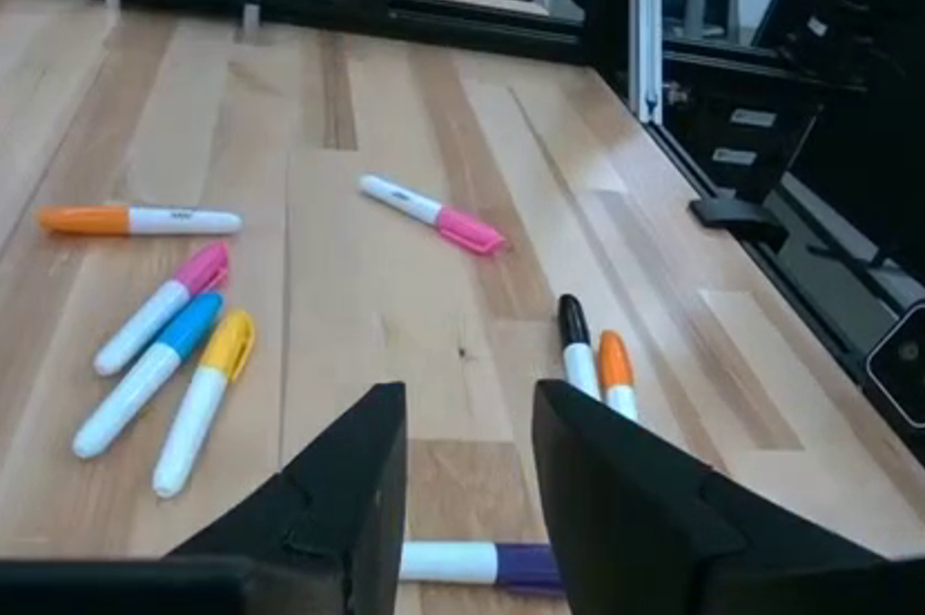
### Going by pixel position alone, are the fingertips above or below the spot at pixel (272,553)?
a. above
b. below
a

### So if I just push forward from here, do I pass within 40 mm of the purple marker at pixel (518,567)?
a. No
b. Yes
a

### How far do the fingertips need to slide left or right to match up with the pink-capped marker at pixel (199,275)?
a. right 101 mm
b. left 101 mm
b

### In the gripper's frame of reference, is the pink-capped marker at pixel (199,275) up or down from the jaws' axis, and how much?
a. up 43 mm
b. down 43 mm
b

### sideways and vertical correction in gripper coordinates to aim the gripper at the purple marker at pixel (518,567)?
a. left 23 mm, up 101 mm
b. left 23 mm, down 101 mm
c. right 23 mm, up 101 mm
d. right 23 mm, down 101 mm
d

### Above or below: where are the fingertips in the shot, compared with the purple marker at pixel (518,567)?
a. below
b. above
b

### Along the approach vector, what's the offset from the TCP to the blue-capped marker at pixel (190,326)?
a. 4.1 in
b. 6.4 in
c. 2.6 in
b

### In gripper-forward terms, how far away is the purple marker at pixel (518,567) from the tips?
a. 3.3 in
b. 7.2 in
a

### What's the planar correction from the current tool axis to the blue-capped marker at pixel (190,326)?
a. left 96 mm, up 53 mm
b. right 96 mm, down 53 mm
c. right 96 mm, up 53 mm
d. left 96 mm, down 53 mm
d

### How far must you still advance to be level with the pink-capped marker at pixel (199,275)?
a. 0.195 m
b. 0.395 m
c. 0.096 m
a

